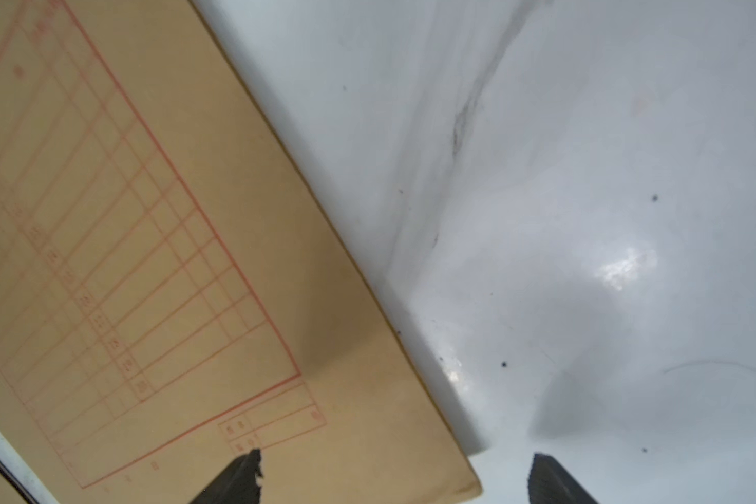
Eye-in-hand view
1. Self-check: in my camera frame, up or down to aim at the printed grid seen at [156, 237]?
up
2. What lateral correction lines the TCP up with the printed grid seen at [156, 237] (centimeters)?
left: 8.7
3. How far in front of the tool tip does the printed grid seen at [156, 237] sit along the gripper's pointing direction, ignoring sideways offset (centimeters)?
5.3
